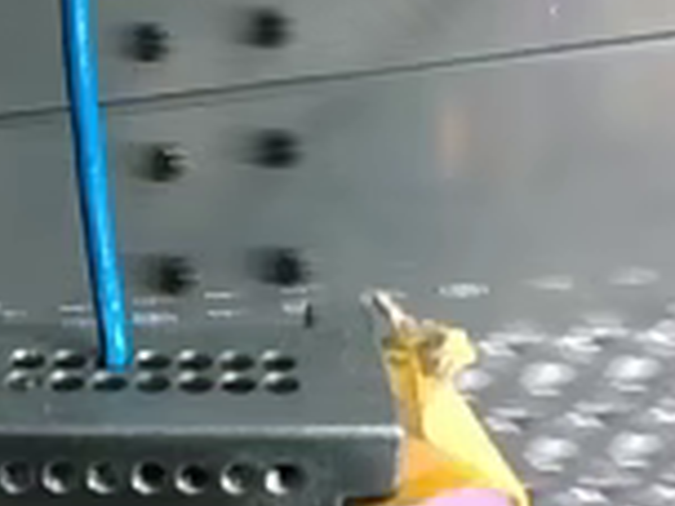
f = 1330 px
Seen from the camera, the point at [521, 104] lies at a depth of 0.332 m.
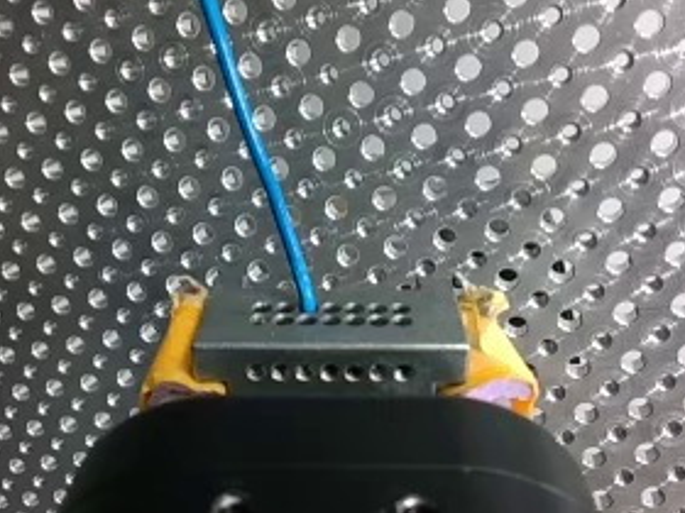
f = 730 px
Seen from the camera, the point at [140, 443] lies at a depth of 0.081 m.
